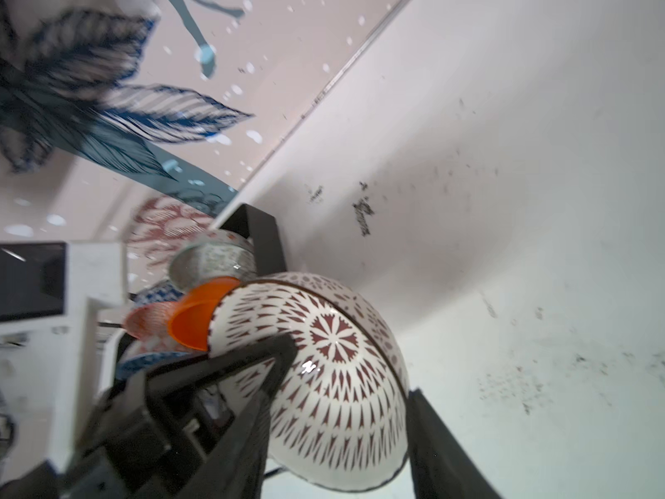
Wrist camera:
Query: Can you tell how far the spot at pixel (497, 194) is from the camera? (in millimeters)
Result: ~242 mm
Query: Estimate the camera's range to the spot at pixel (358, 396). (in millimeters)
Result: ~177 mm
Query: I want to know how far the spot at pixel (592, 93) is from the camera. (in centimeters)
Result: ~21.6 cm
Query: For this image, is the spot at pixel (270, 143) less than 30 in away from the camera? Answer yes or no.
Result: yes
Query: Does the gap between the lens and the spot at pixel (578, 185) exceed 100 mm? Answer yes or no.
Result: yes
